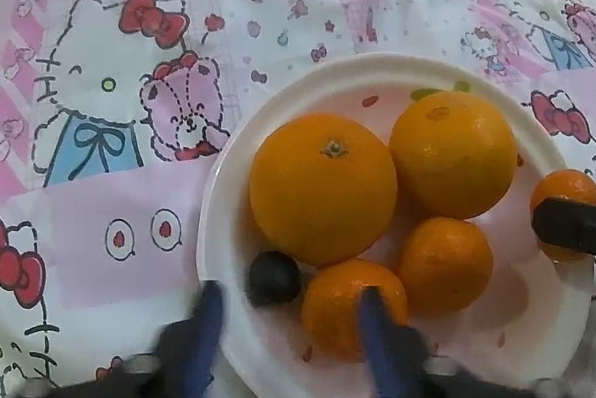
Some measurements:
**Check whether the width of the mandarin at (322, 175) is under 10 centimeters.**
Yes

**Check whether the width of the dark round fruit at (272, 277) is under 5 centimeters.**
Yes

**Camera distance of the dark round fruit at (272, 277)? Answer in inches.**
5.9 inches

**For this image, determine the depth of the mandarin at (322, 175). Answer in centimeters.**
13.4 centimeters

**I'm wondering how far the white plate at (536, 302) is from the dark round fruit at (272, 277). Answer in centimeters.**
13.7 centimeters

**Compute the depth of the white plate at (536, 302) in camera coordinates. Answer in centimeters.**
15.9 centimeters

